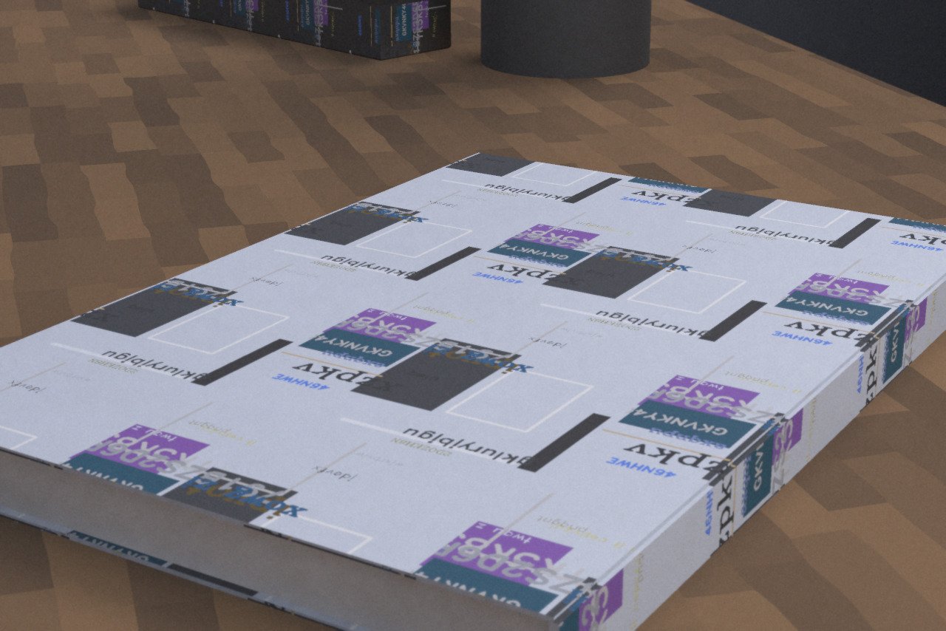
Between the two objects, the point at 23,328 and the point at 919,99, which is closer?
the point at 23,328

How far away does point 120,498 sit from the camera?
32.3cm

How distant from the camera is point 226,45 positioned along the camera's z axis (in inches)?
31.53

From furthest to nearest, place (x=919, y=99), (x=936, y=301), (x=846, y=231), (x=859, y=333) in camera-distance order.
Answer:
(x=919, y=99)
(x=846, y=231)
(x=936, y=301)
(x=859, y=333)

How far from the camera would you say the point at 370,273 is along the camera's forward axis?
43.4 cm

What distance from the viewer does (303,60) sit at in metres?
0.766

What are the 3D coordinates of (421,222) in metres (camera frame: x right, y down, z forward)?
(-0.014, -0.026, 0.476)

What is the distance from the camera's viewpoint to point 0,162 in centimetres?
60.0

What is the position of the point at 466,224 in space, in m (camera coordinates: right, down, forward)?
(-0.002, -0.026, 0.474)

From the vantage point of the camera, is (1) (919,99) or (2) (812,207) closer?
(2) (812,207)

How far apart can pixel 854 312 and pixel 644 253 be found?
0.065m

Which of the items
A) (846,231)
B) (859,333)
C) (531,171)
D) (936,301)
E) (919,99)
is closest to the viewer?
(859,333)

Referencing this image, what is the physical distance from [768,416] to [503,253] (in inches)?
4.73

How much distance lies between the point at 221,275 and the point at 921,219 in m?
0.229

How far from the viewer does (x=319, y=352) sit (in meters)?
0.382

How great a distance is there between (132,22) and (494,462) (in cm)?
58.7

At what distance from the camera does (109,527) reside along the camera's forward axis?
327 mm

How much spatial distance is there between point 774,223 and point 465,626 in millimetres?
222

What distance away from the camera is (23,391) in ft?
1.182

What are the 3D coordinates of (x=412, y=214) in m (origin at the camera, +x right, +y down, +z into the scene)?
(-0.017, -0.029, 0.483)

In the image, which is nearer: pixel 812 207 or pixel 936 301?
pixel 936 301

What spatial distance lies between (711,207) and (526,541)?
0.214 meters

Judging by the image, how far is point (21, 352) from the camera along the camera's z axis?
1.254 ft
